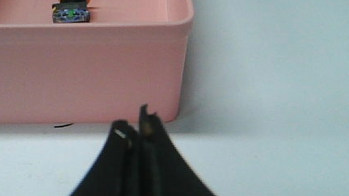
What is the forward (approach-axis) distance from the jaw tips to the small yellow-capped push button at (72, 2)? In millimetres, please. 317
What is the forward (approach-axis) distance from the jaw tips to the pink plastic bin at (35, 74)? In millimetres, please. 162
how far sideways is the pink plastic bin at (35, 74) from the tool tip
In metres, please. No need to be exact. 0.07 to the left
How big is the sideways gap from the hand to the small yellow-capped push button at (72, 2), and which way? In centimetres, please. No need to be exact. 7 to the left
